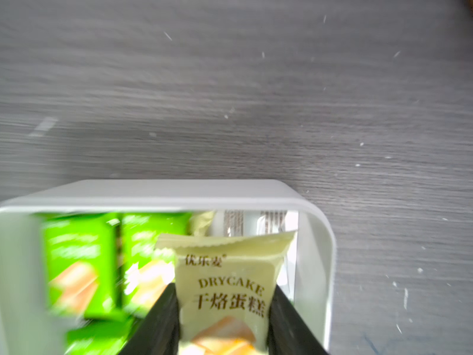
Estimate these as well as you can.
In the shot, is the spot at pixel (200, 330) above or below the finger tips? Below
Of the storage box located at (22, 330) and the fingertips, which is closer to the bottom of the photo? The storage box located at (22, 330)
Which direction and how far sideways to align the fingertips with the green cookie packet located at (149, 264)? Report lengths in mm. Left: 52 millimetres
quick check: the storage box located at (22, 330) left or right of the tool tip Left
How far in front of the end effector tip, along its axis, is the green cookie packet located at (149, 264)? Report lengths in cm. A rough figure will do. 3 centimetres
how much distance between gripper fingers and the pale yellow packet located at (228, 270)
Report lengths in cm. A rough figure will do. 3 centimetres
